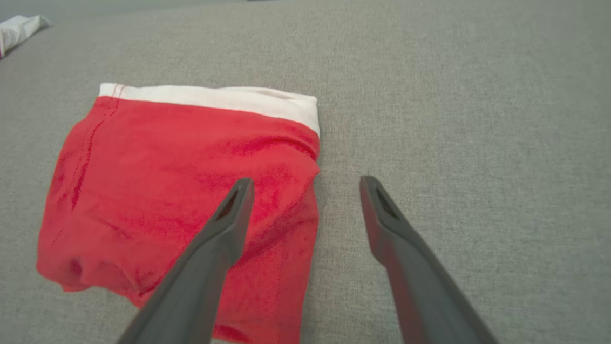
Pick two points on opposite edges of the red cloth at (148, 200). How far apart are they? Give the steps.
Actual size ≈ 16.9 cm
Endpoints: (50, 186), (317, 226)
Size in pixels = √((317 - 50)² + (226 - 186)²) = 270 px
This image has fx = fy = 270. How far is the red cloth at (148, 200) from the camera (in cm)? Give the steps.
Distance from the camera = focal length × actual size / size in pixels = 270 × 16.9 / 270 = 16.9 cm
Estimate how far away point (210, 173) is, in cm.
15.8
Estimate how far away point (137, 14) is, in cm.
35.9
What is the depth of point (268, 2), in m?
0.324
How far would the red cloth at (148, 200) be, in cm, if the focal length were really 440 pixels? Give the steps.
Distance from the camera = focal length × actual size / size in pixels = 440 × 16.9 / 270 = 27.5 cm
